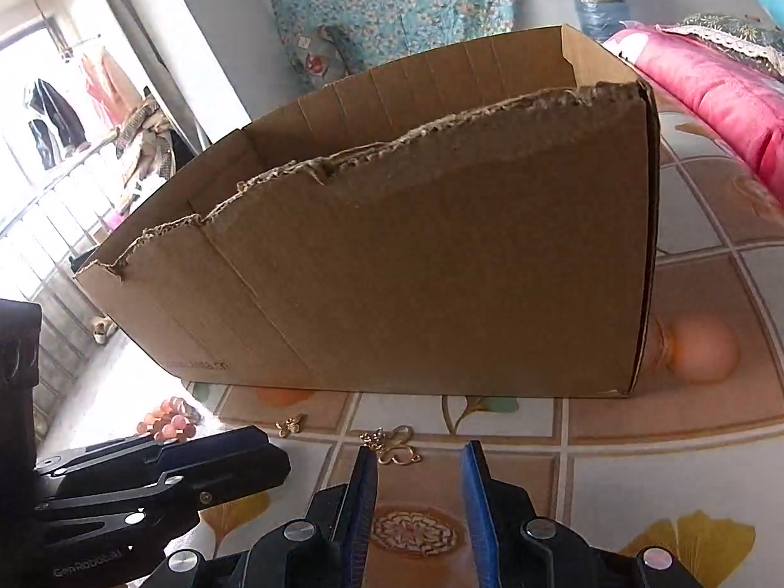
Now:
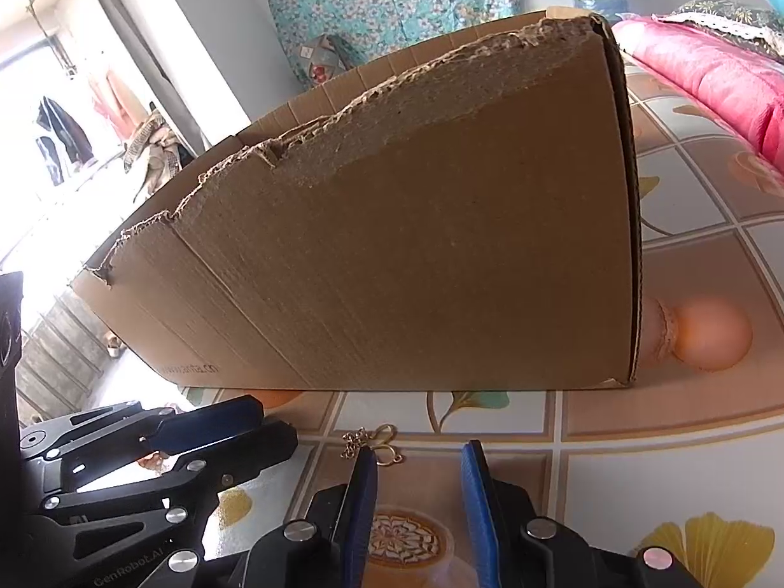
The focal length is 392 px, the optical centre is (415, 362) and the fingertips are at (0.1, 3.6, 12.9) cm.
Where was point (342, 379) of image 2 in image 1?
[358, 381]
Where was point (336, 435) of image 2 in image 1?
[353, 435]
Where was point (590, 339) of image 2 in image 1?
[598, 358]
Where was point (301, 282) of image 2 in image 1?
[332, 295]
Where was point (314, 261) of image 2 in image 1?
[348, 277]
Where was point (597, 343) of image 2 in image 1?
[604, 359]
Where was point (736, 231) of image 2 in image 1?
[731, 255]
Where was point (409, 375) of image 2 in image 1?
[425, 380]
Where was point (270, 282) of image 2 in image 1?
[300, 289]
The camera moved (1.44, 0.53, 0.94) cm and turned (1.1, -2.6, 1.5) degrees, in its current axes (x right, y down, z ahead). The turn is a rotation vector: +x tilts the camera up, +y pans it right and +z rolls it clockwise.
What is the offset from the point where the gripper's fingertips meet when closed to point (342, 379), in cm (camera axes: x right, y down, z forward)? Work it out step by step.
Same point in image 1: (358, 381)
Lens distortion: small
With the camera's turn undone = (358, 381) rotated by (-1.1, 2.6, -1.5) degrees = (377, 390)
Shift in x = 377 - 342 = 35 px
Pixels from centre = 377 - 415 = -38 px
Depth = (focal length * move right - pixels from centre * move ahead) / shift = (392 * 1.44 - (-38) * 0.94) / 35 = (564.48 - (-35.72)) / 35 = 600.2 / 35 = 17.1 cm
Right of the camera = (x - centre x) * depth / focal length = (342 - 415) * 17.1 / 392 = -3.2 cm
Down from the camera = (y - centre y) * depth / focal length = (379 - 362) * 17.1 / 392 = 0.7 cm
From the fingertips = (right, down, depth) - fingertips = (-3.2, 0.7, 17.1) - (0.1, 3.6, 12.9) = (-3.3, -2.9, 4.2) cm
Between the fingers? no
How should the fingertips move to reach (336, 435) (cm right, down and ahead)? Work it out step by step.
Same point in image 1: (353, 435)
Lens distortion: small
With the camera's turn undone = (353, 435) rotated by (-1.1, 2.6, -1.5) degrees = (373, 444)
Shift in x = 373 - 336 = 37 px
Pixels from centre = 373 - 415 = -42 px
Depth = (focal length * move right - pixels from centre * move ahead) / shift = (392 * 1.44 - (-42) * 0.94) / 37 = (564.48 - (-39.48)) / 37 = 603.96 / 37 = 16.3 cm
Right of the camera = (x - centre x) * depth / focal length = (336 - 415) * 16.3 / 392 = -3.3 cm
Down from the camera = (y - centre y) * depth / focal length = (435 - 362) * 16.3 / 392 = 3.0 cm
From the fingertips = (right, down, depth) - fingertips = (-3.3, 3.0, 16.3) - (0.1, 3.6, 12.9) = (-3.4, -0.6, 3.4) cm
Between the fingers? no
